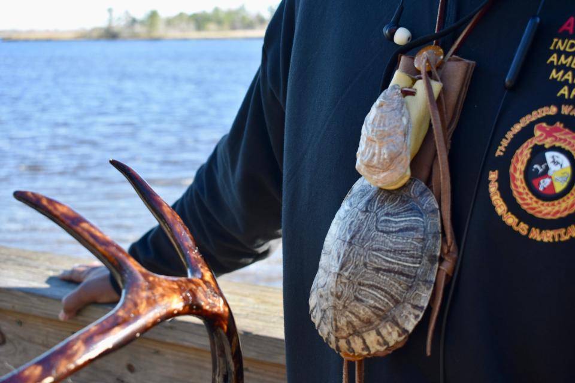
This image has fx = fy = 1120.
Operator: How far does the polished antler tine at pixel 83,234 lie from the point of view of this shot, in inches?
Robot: roughly 30 in
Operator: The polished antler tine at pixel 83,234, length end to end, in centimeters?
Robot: roughly 10 cm
